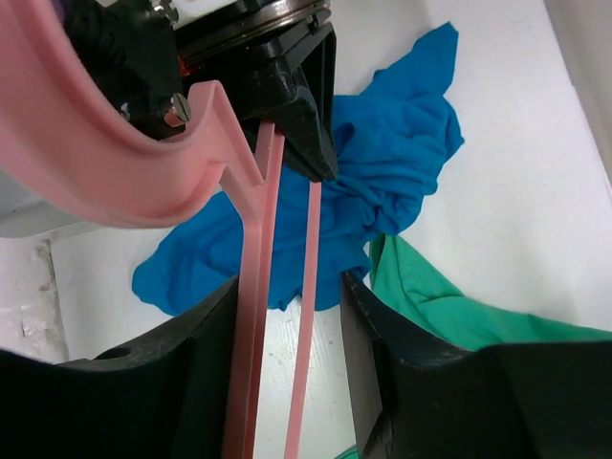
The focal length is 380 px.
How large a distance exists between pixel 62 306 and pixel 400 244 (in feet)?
1.12

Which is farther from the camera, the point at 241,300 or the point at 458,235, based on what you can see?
the point at 458,235

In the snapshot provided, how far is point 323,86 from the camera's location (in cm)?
19.8

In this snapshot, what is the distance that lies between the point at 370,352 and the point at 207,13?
0.311ft

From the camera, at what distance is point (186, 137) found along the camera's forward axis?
0.08m

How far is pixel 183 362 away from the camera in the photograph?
0.07m

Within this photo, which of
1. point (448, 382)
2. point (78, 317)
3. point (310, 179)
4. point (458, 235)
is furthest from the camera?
point (458, 235)

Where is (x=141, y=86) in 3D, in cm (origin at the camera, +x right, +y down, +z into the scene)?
(-3.0, -2.6, 6.7)

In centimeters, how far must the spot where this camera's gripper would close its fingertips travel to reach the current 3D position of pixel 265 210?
3.4

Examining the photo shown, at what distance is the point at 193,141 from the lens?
0.259ft

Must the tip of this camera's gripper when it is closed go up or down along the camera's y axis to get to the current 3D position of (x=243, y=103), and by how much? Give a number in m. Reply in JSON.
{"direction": "up", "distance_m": 0.058}

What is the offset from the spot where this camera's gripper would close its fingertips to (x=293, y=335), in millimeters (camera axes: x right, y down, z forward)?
(-10, 86, 236)

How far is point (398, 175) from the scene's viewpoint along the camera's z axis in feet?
1.26

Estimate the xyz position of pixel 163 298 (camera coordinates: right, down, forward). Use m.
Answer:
(-0.126, 0.058, 0.328)

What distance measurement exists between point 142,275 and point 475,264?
37.3 centimetres

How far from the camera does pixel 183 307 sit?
332mm

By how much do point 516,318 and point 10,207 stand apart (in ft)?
1.65

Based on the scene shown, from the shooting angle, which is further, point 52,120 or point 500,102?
point 500,102

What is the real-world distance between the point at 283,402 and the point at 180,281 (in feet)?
0.52

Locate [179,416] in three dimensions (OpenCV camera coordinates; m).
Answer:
(-0.019, 0.027, 0.055)

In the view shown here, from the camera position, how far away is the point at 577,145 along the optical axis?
1.772 ft

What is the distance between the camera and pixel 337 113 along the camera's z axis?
379 mm

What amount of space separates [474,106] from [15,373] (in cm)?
55.9

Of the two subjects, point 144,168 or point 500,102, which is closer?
point 144,168

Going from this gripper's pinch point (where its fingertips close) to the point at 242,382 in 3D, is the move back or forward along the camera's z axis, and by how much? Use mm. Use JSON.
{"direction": "back", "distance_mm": 54}

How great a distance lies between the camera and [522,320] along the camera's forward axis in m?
0.45

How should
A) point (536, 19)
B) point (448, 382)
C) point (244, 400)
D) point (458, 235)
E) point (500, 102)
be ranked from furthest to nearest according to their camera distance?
point (536, 19) > point (500, 102) > point (458, 235) > point (244, 400) > point (448, 382)
